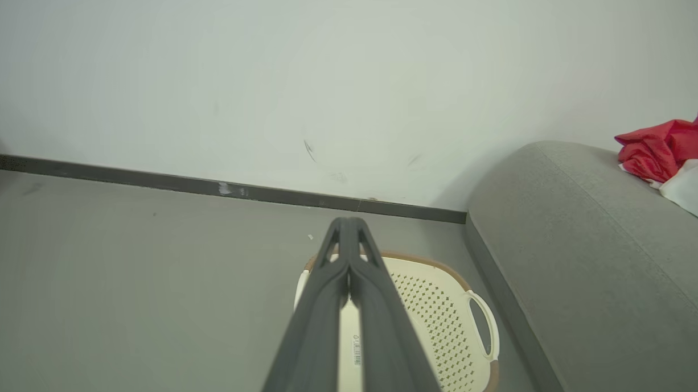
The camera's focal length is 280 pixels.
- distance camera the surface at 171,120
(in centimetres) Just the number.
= 57
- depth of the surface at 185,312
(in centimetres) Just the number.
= 48
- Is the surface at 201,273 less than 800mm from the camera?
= Yep.
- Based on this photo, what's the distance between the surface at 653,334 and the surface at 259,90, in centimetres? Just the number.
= 69
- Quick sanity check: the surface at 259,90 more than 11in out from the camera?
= Yep.
